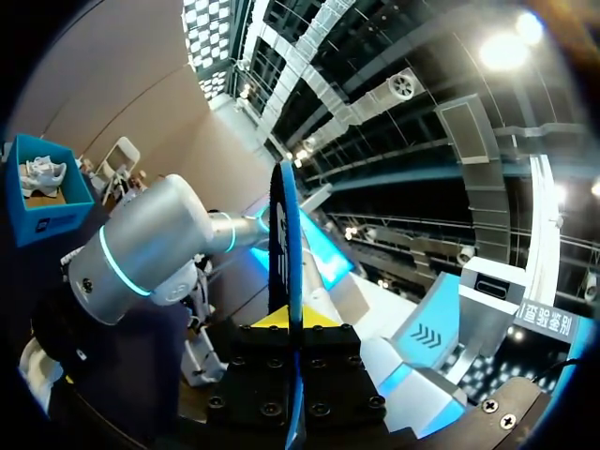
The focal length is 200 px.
Can you tell how far the spot at pixel [190, 127] is from the camera? (in centimeters) Number only.
205
Nearer to camera: the spot at pixel [351, 83], or the spot at pixel [419, 183]?
spot at pixel [351, 83]
Where along the depth axis is the spot at pixel [337, 65], counting from the camera? (in centimeters) Number only.
361
Is the spot at pixel [309, 128] less than 290 cm away from where the picture was taken?
No.
